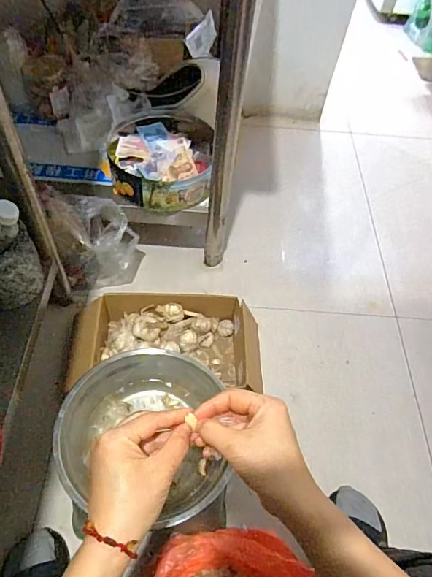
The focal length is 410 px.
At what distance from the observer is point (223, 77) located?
78.0 cm

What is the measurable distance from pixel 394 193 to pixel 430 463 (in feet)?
3.044

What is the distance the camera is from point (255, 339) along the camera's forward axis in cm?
98.2

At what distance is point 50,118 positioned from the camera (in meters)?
1.162

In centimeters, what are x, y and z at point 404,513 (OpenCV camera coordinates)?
(37.7, 45.1, 80.4)

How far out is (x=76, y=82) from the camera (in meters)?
1.138

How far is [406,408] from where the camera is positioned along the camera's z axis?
947 mm

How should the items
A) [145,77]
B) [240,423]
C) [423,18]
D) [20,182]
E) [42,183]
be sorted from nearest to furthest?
[240,423] → [20,182] → [42,183] → [145,77] → [423,18]

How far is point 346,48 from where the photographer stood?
2.341 meters

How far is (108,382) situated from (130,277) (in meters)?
0.533

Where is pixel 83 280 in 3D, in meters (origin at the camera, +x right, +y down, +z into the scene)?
(-0.325, -0.018, 1.000)

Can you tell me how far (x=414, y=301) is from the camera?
3.951 feet

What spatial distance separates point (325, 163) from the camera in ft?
4.947

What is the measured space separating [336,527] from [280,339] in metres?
0.725

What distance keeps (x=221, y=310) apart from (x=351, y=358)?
33.8 centimetres

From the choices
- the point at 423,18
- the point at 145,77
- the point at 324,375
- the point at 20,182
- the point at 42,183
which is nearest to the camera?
the point at 20,182

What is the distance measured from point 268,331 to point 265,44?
40.04 inches

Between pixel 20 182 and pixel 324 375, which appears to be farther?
pixel 324 375

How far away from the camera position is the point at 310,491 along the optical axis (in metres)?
0.306

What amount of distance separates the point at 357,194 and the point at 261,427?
1.245 m

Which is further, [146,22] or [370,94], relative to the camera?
[370,94]

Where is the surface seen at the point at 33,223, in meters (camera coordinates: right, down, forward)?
(-0.350, -0.123, 0.791)

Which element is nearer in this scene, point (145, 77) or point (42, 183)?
point (42, 183)
